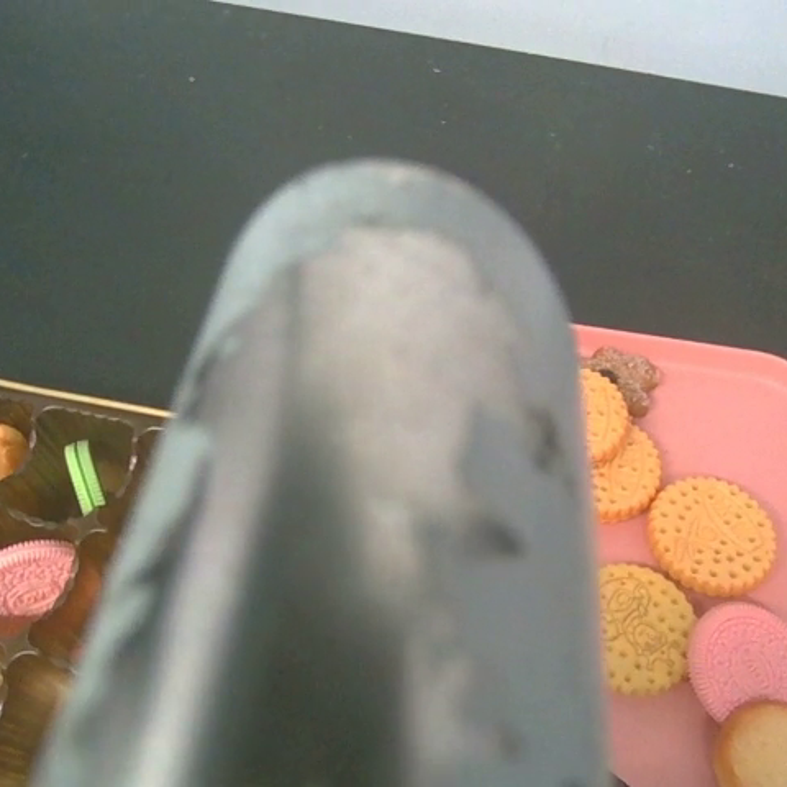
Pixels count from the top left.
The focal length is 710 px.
Facing the same way as the lens, would the cookies be off to your left or right?
Answer: Right
A person stands in front of the camera, facing it. Which of their hands, left or right, is nearer to the cookies?
Answer: Left
